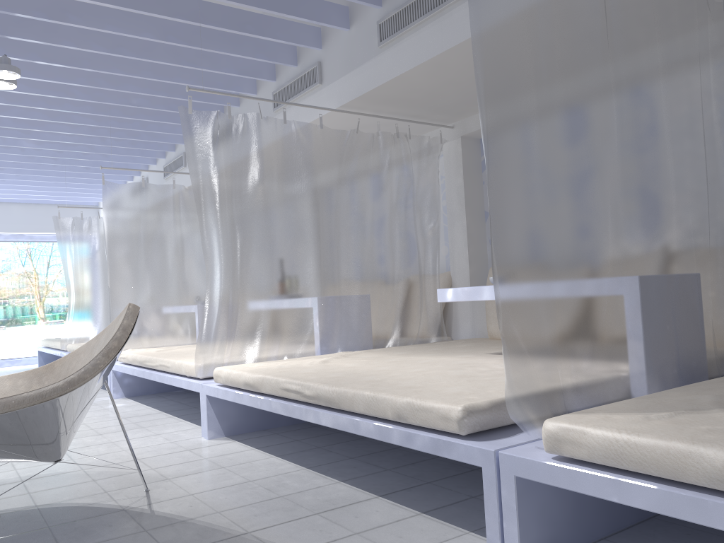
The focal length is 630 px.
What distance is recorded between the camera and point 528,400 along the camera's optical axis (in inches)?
65.8

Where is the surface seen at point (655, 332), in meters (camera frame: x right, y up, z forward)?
(0.99, -0.21, 2.11)

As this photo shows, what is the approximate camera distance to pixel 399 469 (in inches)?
104

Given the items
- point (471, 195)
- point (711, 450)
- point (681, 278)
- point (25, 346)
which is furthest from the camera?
point (25, 346)

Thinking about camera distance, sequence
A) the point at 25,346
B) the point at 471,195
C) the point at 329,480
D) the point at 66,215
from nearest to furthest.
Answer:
the point at 329,480 → the point at 471,195 → the point at 66,215 → the point at 25,346

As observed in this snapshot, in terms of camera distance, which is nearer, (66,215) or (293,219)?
(293,219)

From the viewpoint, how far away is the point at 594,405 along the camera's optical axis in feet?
6.49

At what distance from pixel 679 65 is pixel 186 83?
143 inches

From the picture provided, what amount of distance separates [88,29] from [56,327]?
8418mm

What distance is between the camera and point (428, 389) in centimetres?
214

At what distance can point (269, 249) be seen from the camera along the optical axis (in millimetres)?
3758

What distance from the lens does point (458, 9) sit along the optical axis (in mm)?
3210

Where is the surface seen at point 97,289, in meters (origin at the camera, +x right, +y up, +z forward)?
(-3.10, -0.21, 7.36)

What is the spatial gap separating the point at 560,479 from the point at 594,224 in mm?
827

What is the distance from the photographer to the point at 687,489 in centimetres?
127

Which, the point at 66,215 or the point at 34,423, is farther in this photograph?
the point at 66,215

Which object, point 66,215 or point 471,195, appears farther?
point 66,215

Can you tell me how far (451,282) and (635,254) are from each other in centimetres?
264

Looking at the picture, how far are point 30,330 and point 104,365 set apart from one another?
10.1m

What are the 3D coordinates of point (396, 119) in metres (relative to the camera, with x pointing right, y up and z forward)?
(0.24, 1.07, 4.40)

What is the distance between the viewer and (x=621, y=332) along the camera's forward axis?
6.63 ft

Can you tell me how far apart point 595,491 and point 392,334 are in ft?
9.47

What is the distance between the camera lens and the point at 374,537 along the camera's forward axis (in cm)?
190
